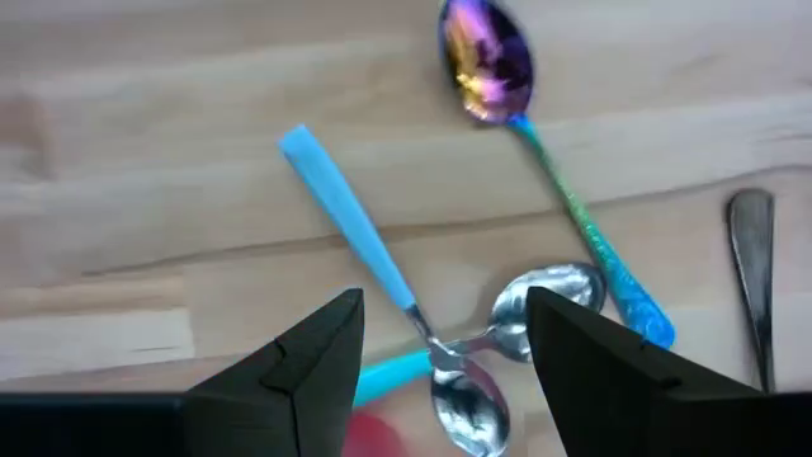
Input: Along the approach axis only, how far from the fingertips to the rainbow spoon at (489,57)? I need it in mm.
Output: 76 millimetres ahead.
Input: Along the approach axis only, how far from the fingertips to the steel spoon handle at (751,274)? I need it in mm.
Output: 69 millimetres ahead.
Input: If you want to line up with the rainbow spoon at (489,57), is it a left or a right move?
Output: For the rainbow spoon at (489,57), it's right.
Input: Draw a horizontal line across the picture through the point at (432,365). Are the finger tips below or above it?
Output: The finger tips appear above the point at (432,365) in the picture.
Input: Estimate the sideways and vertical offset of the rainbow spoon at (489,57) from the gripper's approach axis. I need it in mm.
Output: The gripper should go 20 millimetres right and 65 millimetres up.
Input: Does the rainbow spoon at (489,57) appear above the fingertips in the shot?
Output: Yes.
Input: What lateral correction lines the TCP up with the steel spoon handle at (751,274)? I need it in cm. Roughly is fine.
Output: Maybe 14 centimetres right.
